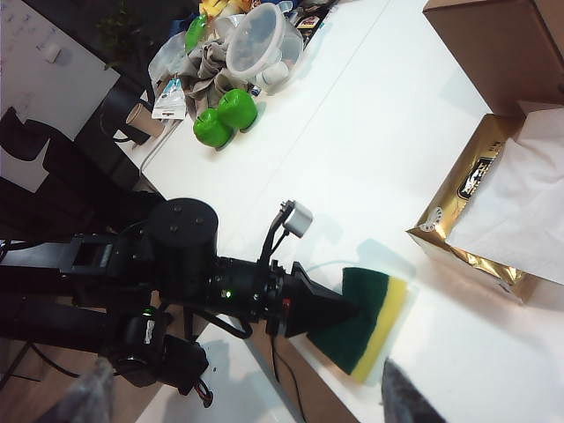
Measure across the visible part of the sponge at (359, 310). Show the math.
Actual size ≈ 10.0 cm
Edge pixels: (334, 361), (379, 272)
Apparent size = √((379 − 334)² + (361 − 272)²) = 100 px
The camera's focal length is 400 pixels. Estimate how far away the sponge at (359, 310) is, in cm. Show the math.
Distance from the camera = focal length × actual size / apparent size = 400 × 10.0 / 100 = 40.0 cm
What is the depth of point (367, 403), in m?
0.372
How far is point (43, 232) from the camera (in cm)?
345.4
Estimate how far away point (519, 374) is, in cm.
30.1
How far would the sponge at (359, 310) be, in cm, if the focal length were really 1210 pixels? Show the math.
Distance from the camera = focal length × actual size / apparent size = 1210 × 10.0 / 100 = 121.0 cm
